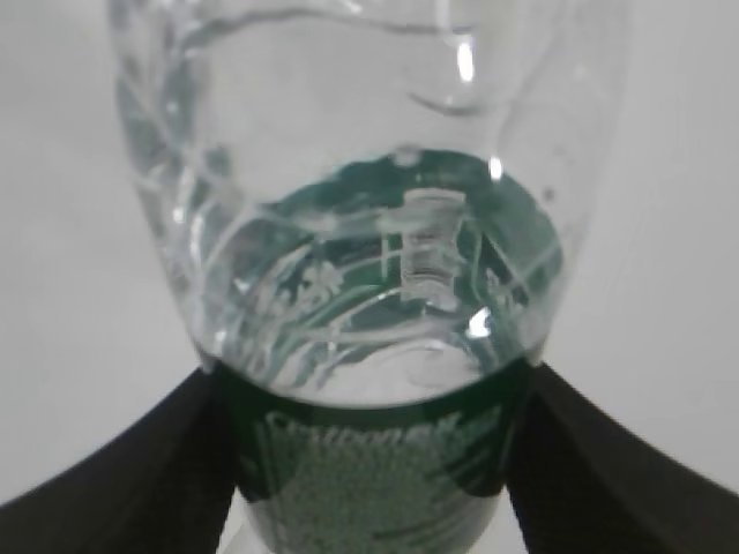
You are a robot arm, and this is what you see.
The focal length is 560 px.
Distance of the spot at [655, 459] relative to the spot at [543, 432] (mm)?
19

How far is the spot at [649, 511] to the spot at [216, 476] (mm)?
70

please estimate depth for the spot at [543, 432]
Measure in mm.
94

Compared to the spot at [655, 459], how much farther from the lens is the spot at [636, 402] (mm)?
266

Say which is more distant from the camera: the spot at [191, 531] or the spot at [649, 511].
spot at [191, 531]

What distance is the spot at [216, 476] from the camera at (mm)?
102

